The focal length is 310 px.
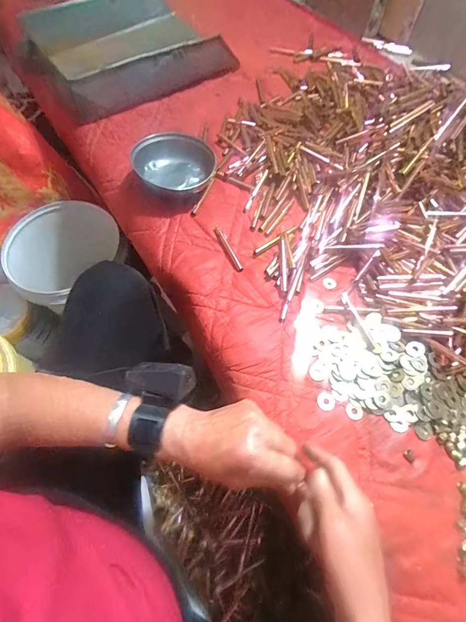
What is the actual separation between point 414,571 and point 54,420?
405 mm

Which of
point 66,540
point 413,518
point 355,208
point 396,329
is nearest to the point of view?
point 66,540

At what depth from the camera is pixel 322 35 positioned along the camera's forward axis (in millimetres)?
833

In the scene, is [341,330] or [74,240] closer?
[341,330]

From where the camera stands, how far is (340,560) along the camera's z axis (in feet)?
0.855

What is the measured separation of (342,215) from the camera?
1.698 ft

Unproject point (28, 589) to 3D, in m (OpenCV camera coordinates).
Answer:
(-0.146, 0.199, 0.226)

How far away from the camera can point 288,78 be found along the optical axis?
719 mm

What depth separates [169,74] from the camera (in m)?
0.679

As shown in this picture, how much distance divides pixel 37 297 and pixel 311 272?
2.005 ft

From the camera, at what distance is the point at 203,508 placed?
60.7 centimetres

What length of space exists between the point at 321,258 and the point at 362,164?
0.673 ft

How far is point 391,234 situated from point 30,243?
2.736 feet

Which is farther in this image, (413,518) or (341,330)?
(341,330)

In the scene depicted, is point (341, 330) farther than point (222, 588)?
No

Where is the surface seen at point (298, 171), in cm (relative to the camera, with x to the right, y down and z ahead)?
(12.0, -25.2, 56.4)

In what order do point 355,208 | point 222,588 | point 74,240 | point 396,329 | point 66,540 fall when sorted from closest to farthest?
point 66,540
point 396,329
point 355,208
point 222,588
point 74,240

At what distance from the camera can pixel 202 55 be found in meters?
0.674

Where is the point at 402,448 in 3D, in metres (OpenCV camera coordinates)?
(0.213, 0.172, 0.388)

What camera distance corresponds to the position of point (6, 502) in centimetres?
26.1

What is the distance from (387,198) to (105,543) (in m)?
0.612

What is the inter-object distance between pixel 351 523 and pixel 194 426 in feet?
0.542

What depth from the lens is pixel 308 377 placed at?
0.427 metres
